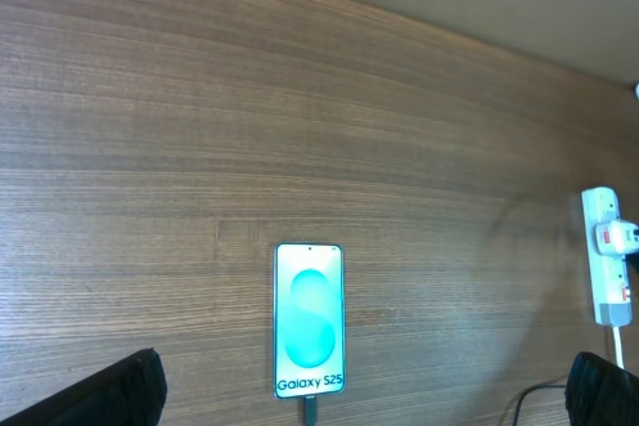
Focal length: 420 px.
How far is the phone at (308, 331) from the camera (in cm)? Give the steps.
Physical size ≈ 14.4 cm
Endpoints: (307, 243), (310, 393)
Size in the image = √((310 − 307)² + (393 − 243)²) = 150 px
Depth = focal length × physical size ÷ size in the image = 420 × 14.4 ÷ 150 = 40.3 cm
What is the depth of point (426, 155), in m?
0.514
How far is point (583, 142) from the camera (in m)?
0.665
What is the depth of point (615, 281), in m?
0.602
